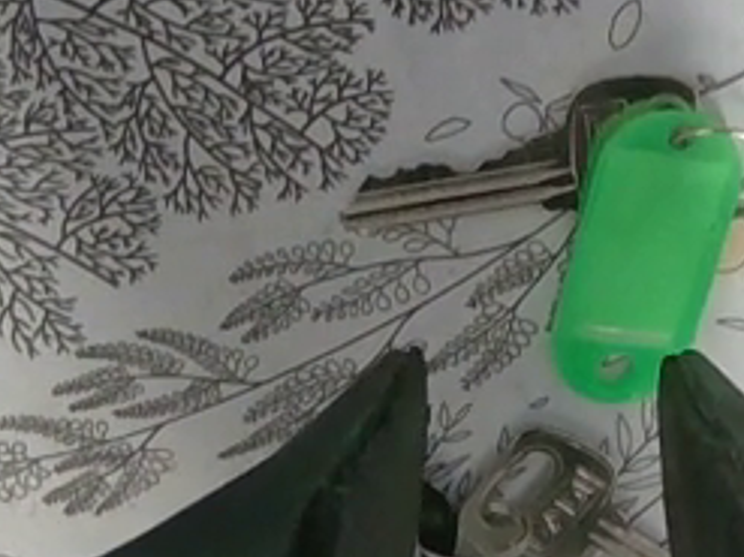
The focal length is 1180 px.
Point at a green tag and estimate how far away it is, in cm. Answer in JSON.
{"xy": [664, 182], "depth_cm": 16.9}
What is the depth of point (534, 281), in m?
0.178
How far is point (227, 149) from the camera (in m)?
0.165
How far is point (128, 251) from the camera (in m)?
0.168
